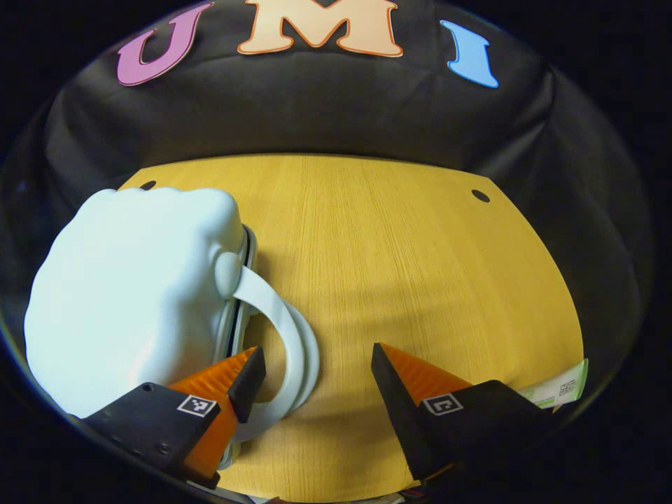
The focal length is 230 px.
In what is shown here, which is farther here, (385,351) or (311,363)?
(311,363)

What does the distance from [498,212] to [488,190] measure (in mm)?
117

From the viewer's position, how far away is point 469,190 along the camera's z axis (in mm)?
471

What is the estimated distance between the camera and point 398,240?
1.073 ft

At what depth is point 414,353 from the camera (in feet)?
0.703

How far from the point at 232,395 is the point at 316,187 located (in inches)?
15.16

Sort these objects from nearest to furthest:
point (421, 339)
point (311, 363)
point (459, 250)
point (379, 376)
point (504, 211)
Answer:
point (379, 376) < point (311, 363) < point (421, 339) < point (459, 250) < point (504, 211)

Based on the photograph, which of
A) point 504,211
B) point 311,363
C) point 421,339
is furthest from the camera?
point 504,211

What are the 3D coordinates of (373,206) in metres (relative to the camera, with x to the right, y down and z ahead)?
(0.066, -0.090, 0.378)

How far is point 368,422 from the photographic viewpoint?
0.519 feet

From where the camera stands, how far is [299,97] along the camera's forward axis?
362mm

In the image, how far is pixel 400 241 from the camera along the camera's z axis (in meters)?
0.326

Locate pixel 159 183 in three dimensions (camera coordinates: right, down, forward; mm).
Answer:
(-417, -193, 387)

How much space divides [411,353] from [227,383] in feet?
0.639

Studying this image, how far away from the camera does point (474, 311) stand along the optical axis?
0.256 metres

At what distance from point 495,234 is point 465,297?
8.32 inches

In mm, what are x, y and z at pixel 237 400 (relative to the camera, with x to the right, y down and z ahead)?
(-48, 86, 81)

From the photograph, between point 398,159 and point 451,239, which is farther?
point 398,159

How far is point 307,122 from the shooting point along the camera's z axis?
0.418m

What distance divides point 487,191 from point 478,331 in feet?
1.507

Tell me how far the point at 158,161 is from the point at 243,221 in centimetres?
43.3

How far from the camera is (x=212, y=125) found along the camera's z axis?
1.261ft

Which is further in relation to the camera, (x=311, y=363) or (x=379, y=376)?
(x=311, y=363)
